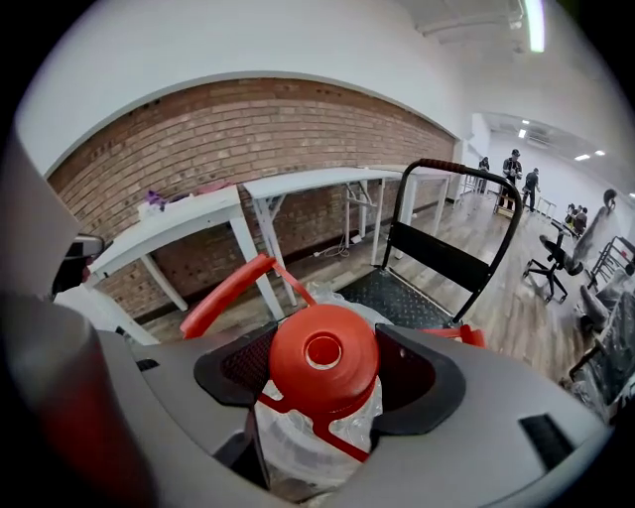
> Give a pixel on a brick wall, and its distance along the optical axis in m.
(258, 129), 0.75 m
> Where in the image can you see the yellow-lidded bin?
The camera can't see the yellow-lidded bin from here.
